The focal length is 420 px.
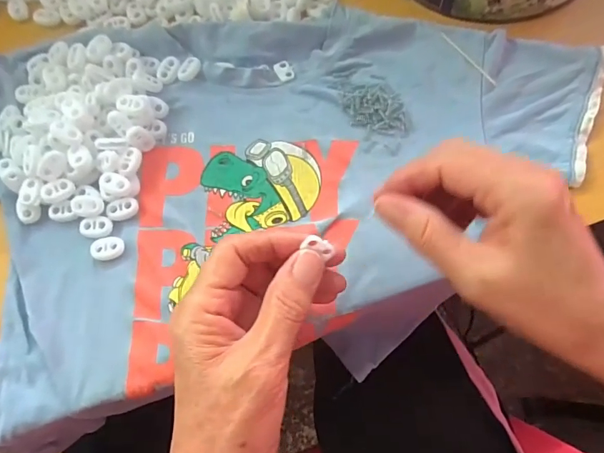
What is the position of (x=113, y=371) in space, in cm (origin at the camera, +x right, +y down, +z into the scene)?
(-12.1, 9.3, 27.3)

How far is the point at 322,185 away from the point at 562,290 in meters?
0.164

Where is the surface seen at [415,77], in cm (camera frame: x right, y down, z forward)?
(8.6, -11.3, 32.4)

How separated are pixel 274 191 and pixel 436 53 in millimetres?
164

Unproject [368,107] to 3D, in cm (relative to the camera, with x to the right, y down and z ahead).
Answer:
(4.9, -8.8, 31.3)

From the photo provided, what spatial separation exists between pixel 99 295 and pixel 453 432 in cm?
30.7

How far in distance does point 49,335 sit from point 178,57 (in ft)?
0.738

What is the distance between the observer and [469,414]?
36.9 centimetres

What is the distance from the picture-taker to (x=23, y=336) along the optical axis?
0.280 metres

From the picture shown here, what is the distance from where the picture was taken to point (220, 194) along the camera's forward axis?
1.001 ft

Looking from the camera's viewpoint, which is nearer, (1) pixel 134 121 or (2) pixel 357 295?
(2) pixel 357 295

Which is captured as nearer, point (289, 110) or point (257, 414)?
point (257, 414)

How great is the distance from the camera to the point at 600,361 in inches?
7.56

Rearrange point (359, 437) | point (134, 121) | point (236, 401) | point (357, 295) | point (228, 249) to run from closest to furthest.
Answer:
point (236, 401) < point (228, 249) < point (357, 295) < point (134, 121) < point (359, 437)

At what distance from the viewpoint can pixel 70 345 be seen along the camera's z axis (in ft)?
0.912

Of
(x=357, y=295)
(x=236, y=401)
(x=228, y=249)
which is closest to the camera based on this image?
(x=236, y=401)

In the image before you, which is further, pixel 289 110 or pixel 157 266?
pixel 289 110

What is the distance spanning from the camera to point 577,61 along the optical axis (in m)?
0.313

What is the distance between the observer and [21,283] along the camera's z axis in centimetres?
28.9

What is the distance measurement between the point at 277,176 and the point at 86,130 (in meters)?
0.141

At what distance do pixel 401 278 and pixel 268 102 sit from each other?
164 millimetres

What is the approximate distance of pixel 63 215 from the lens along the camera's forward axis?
0.302 m

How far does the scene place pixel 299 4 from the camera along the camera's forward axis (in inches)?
13.33
